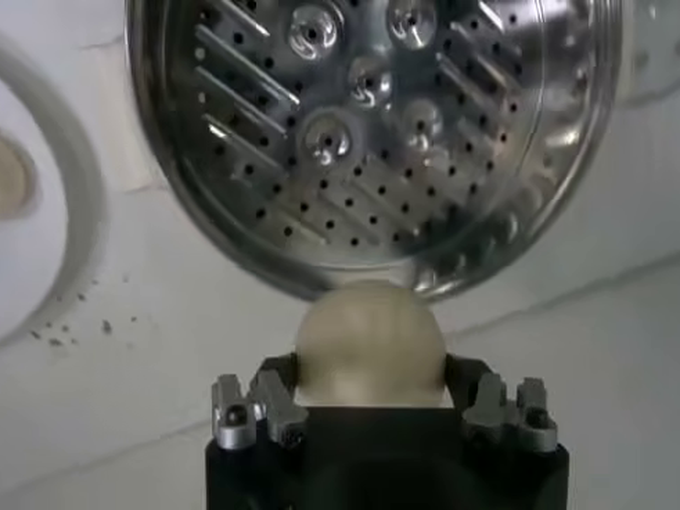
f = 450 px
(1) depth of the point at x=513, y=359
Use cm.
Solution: 52 centimetres.
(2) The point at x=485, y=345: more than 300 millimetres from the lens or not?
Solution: Yes.
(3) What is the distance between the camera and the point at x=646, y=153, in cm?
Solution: 55 centimetres.
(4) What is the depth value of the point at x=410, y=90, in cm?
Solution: 34 centimetres.
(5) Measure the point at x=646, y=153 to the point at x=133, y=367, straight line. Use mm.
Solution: 668 millimetres.
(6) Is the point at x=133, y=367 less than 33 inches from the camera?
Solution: Yes.
